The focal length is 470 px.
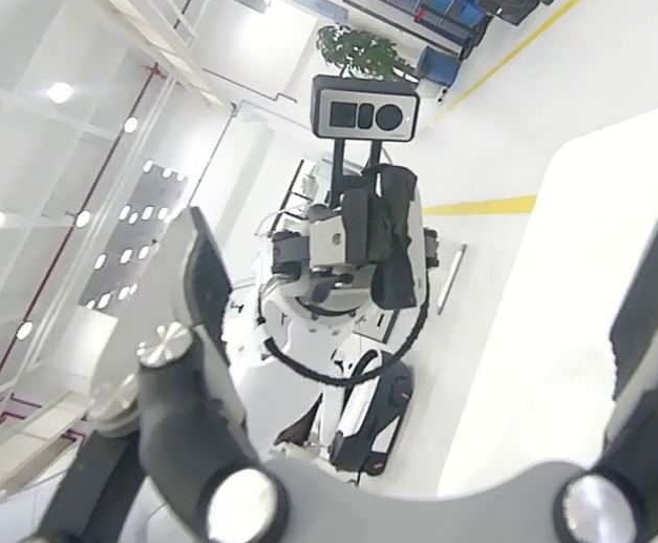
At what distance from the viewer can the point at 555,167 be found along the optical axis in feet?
2.24

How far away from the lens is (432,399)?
9.365 feet

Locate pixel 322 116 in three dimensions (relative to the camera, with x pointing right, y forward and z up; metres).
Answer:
(-0.003, 0.286, 0.098)

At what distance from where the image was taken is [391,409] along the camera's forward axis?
3.12 m

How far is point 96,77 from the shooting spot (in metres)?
8.41

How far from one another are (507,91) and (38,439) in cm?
951.8

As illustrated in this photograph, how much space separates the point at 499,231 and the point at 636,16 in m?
1.36

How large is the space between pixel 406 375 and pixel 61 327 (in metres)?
8.04

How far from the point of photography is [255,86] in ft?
26.16

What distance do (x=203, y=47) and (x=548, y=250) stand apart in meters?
8.57

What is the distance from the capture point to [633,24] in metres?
1.81

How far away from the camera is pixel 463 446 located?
685 millimetres

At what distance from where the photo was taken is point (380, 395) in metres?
3.09

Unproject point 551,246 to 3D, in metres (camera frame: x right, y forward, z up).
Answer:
(0.313, 0.614, 0.034)

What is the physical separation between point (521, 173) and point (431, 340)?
49.62 inches

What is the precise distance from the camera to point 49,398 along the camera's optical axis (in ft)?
32.31

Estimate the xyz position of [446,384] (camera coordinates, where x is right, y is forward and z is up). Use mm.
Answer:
(685, 2711, -618)
